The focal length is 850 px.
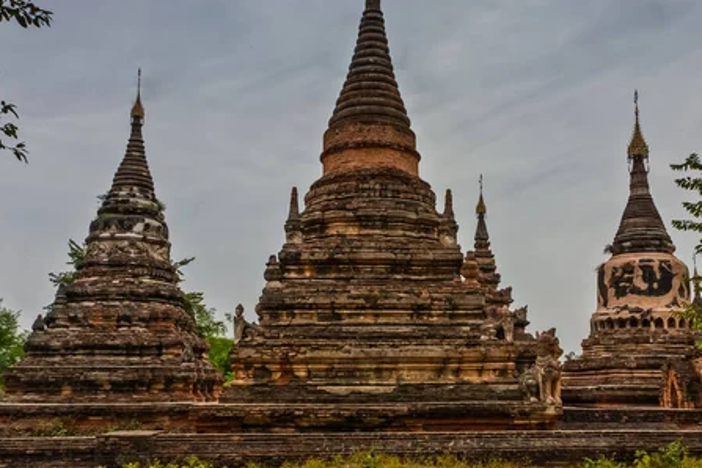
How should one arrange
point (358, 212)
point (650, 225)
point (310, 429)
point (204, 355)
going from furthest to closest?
point (650, 225)
point (204, 355)
point (358, 212)
point (310, 429)

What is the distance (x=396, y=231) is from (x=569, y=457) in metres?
8.34

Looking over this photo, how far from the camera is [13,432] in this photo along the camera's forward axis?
21005 mm

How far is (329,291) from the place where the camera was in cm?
1944

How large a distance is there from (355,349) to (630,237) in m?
18.9

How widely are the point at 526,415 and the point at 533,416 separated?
0.45 feet

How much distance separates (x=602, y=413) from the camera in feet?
73.1

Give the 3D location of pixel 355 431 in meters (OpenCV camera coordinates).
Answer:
(0.10, 3.96, 16.99)

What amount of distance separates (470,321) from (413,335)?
1403 mm

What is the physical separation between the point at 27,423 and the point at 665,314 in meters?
22.2

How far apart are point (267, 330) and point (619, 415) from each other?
977 centimetres

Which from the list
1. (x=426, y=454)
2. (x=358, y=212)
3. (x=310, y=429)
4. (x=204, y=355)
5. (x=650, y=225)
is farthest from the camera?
(x=650, y=225)

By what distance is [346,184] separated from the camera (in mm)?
21974

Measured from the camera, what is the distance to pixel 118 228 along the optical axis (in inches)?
1045

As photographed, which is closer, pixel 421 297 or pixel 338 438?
pixel 338 438

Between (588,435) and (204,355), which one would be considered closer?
(588,435)

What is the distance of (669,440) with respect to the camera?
562 inches

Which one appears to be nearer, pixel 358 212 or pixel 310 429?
pixel 310 429

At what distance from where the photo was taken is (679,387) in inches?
1121

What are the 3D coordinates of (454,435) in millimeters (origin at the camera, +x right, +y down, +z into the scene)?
(1764, 3432, 14363)

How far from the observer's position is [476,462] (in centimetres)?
1402

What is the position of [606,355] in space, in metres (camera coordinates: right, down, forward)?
(9.28, 4.41, 30.47)

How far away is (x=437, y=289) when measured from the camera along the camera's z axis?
19.5 m
